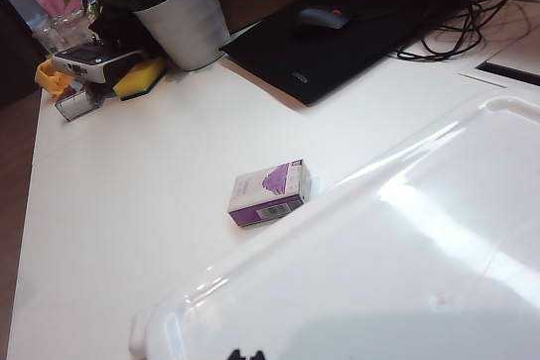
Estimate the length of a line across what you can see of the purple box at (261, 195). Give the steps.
True size ~ 8.0 cm
Opposite edges: (229, 204), (310, 183)
Size in the image = sqrt((310 - 229)**2 + (204 - 183)**2) = 84 px
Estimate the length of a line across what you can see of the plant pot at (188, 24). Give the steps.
True size ~ 12.8 cm
Opposite edges: (160, 43), (221, 12)
Size in the image = sqrt((221 - 160)**2 + (43 - 12)**2) = 68 px
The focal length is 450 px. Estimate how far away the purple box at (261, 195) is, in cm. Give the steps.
Depth = focal length * true size / size in the image = 450 * 8.0 / 84 = 42.9 cm
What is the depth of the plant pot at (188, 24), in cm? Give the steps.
Depth = focal length * true size / size in the image = 450 * 12.8 / 68 = 84.7 cm
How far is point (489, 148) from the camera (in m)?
0.39
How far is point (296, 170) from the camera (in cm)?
43.2
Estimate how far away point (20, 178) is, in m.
3.01
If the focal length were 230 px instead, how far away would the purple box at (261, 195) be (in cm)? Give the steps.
Depth = focal length * true size / size in the image = 230 * 8.0 / 84 = 21.9 cm
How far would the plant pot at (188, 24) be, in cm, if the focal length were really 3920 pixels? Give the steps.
Depth = focal length * true size / size in the image = 3920 * 12.8 / 68 = 737.9 cm
